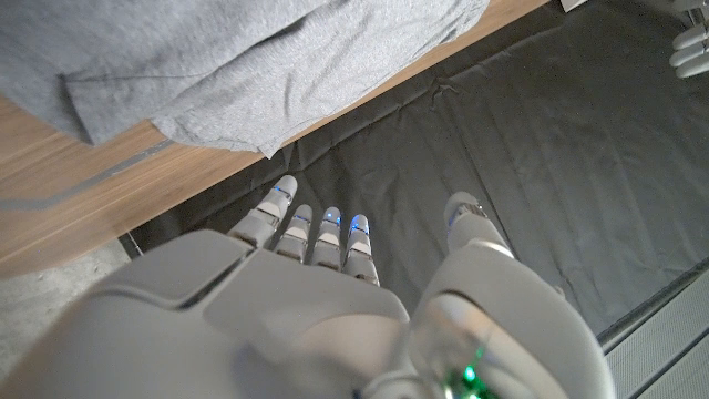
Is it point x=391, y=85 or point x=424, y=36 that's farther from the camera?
point x=391, y=85
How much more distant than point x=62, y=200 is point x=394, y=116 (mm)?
316
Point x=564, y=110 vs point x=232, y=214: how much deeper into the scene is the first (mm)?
107
